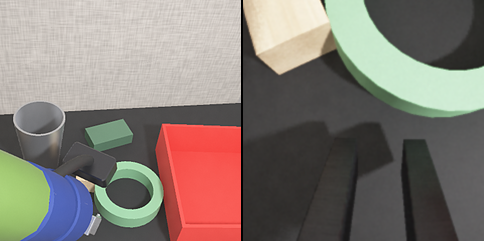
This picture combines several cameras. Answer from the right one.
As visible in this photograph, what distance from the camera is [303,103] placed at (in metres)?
0.12

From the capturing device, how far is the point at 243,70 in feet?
0.39

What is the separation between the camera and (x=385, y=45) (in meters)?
0.09

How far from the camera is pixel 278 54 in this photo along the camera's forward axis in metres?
0.10

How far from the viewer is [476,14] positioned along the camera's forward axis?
12.0cm

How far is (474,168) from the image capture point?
11.3 centimetres

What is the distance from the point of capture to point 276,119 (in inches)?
4.55

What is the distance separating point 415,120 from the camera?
11.5cm
